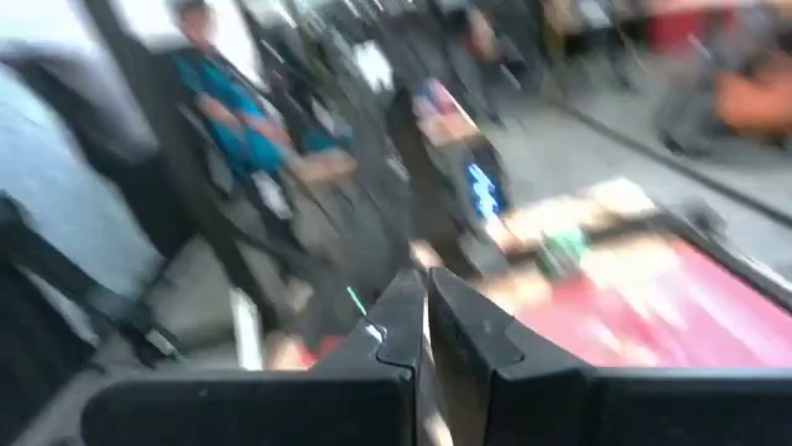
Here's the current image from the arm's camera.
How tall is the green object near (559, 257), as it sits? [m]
0.103 m.
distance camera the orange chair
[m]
2.315 m.
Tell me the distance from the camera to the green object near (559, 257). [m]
0.567 m.
